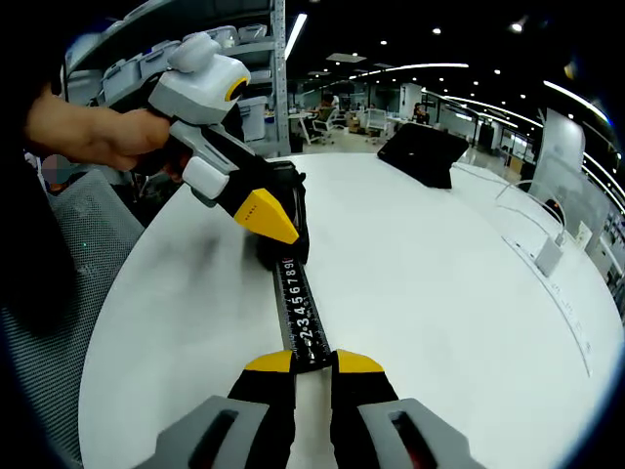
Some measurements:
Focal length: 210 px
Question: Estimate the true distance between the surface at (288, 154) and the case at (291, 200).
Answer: 924 mm

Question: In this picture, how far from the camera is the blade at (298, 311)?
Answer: 135 mm

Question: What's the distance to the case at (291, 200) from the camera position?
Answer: 177 mm

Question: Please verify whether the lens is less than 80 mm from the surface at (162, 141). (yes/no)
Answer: no

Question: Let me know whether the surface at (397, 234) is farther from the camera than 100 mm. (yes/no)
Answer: yes

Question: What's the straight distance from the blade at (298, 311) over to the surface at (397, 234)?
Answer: 166 mm

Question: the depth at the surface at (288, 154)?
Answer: 983 mm

